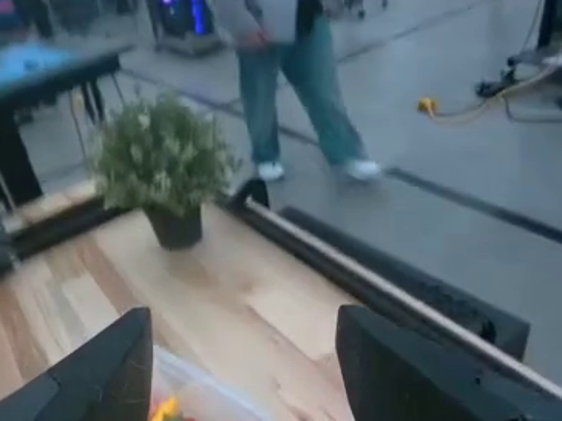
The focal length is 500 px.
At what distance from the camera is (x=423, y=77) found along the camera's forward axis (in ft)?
11.968

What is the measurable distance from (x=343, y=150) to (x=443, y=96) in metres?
1.212

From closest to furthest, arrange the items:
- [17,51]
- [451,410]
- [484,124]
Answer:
[451,410]
[17,51]
[484,124]

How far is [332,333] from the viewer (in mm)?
546

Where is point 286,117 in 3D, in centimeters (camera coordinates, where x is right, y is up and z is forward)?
(2.0, 61.1, 342.0)

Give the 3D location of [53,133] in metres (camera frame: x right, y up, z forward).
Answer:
(-1.577, 0.541, 3.306)

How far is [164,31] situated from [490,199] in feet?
12.148

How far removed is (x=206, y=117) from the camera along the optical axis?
2.059ft

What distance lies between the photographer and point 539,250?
6.741 feet

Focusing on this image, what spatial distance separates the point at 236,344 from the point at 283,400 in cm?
8.9

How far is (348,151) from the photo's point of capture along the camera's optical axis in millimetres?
2490

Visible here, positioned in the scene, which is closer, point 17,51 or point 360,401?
point 360,401

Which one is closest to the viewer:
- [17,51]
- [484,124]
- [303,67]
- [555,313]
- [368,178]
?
[17,51]

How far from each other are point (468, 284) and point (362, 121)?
155.2 centimetres

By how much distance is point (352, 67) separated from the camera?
13.218 feet

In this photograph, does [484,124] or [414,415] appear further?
[484,124]

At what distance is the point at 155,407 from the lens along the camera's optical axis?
1.490ft

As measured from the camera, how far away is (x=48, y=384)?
0.065 metres

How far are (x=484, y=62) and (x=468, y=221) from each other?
190.1cm

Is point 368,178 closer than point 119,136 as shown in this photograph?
No

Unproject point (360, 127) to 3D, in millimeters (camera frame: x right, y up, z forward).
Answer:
(457, 495, 3156)

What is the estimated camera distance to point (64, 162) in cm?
285.3

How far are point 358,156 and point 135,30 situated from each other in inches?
133.06
